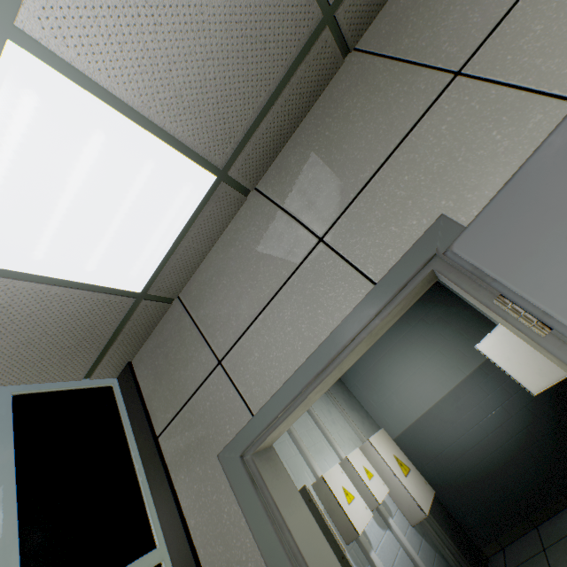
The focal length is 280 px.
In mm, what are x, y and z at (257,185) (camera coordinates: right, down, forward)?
(-178, -666, 1930)

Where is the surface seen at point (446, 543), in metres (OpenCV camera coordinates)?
(1.90, 3.03, 3.30)

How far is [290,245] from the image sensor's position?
5.49ft

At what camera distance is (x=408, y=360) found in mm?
4582

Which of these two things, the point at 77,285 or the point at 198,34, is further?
the point at 77,285

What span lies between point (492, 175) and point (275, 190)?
113cm

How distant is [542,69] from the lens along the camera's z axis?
1135 millimetres

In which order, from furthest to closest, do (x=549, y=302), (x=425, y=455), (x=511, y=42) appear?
(x=425, y=455) > (x=511, y=42) > (x=549, y=302)

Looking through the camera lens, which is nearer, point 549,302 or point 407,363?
point 549,302

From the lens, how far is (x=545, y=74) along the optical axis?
1127 millimetres

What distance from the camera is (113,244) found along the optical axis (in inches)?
64.2

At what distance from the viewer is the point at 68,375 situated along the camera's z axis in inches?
81.6

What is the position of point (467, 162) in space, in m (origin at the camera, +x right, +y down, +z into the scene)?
(0.79, -0.52, 1.22)

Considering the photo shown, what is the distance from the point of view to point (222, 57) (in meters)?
1.34

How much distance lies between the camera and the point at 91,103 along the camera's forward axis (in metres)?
1.19

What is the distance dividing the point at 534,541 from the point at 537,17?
491 centimetres

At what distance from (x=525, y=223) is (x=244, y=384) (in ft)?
4.90

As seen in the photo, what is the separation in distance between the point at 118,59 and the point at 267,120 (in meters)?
0.78

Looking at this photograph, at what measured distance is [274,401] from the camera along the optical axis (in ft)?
4.90

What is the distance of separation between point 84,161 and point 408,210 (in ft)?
4.97

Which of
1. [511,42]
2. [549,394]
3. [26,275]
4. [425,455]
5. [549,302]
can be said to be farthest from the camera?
[425,455]

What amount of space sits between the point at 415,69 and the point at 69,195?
1.82 meters

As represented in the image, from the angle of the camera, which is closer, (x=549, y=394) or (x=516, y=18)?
(x=516, y=18)
